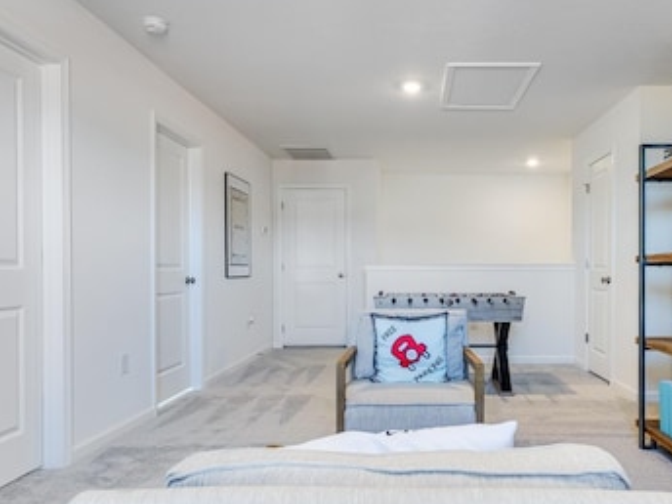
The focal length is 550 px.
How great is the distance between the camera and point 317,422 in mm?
3423

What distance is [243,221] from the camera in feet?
18.5

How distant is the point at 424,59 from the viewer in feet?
11.6

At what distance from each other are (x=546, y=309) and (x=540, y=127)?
184cm

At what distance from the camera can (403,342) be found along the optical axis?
2.91m

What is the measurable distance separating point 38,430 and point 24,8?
6.32ft

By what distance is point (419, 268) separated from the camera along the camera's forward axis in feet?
19.0

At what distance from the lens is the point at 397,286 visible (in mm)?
5867

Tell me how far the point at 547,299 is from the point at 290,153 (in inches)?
131

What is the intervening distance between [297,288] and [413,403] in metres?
4.37

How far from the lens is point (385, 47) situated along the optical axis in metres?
3.38

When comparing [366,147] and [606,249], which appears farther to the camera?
[366,147]

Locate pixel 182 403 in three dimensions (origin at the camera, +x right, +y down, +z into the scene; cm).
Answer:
(-107, 110, 410)

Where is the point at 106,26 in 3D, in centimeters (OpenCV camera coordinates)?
(-123, -123, 334)

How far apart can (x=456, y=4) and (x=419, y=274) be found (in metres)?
3.36

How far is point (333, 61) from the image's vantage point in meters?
3.65

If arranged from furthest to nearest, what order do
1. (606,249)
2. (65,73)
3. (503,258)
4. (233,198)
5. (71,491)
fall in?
1. (503,258)
2. (233,198)
3. (606,249)
4. (65,73)
5. (71,491)

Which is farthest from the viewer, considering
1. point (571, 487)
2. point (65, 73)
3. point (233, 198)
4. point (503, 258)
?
point (503, 258)

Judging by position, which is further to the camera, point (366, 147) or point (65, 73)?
point (366, 147)

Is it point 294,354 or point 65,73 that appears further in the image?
point 294,354

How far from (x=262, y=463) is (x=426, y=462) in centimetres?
24

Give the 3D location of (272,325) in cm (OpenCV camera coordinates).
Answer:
(-71, 89, 668)

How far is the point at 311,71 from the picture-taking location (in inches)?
152
